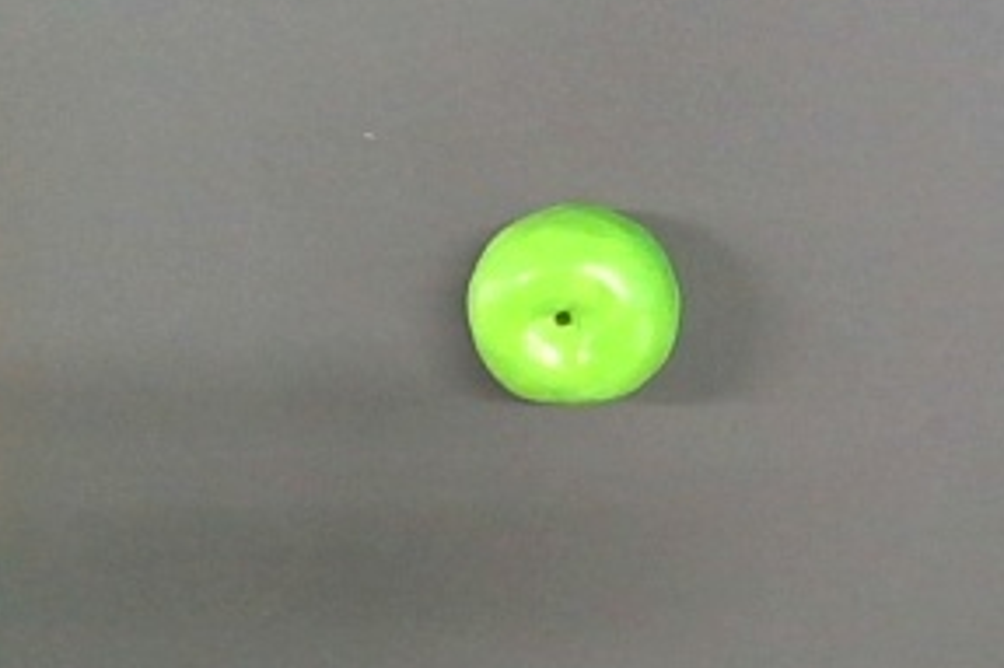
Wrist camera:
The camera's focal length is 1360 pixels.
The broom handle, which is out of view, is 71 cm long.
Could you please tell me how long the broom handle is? The broom handle is 71 cm long.
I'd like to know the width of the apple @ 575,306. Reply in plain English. 80 mm
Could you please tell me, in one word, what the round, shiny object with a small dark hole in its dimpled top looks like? Apple
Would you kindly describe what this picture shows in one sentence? The picture shows a shiny, bright green object that looks like an apple, resting on a plain grey surface.
